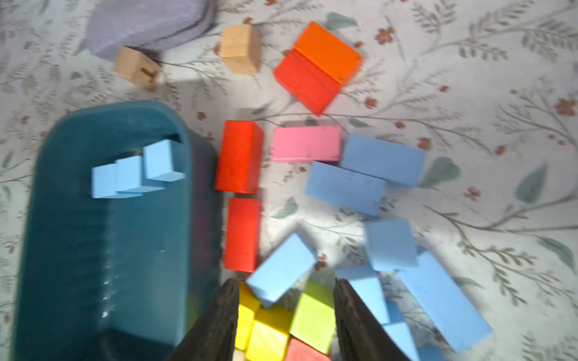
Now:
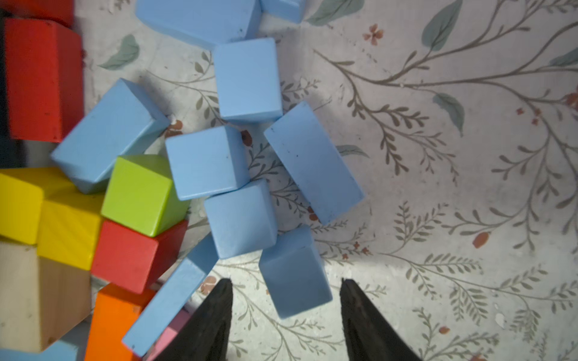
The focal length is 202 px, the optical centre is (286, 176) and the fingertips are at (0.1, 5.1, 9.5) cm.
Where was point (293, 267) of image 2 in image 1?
out of view
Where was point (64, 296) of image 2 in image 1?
out of view
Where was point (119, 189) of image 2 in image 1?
[303, 316]
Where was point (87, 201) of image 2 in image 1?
[271, 317]
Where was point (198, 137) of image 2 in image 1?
[359, 284]
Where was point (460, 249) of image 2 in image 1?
out of view
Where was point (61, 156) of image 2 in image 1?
[253, 282]
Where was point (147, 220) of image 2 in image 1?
[321, 341]
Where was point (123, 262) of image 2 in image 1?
out of view
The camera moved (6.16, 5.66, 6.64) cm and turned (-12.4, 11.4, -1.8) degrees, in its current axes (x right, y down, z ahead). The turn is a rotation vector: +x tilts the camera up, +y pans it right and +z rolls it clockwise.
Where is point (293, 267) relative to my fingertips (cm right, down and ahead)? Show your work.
In image 1: out of view, so can't triangulate
Depth ≈ 10.4 cm
Right of the camera ≈ 0.4 cm
Down from the camera ≈ 4.4 cm
Offset = (right, down, depth) − fingertips = (0.4, 4.4, 10.4) − (0.1, 5.1, 9.5) = (0.3, -0.7, 0.9) cm
Is that point where the fingertips would close? maybe
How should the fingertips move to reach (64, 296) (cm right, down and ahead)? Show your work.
In image 1: out of view, so can't triangulate
Depth ≈ 12.1 cm
Right of the camera ≈ -13.3 cm
Down from the camera ≈ 6.7 cm
Offset = (right, down, depth) − fingertips = (-13.3, 6.7, 12.1) − (0.1, 5.1, 9.5) = (-13.4, 1.6, 2.6) cm
Is that point where the fingertips would close? no
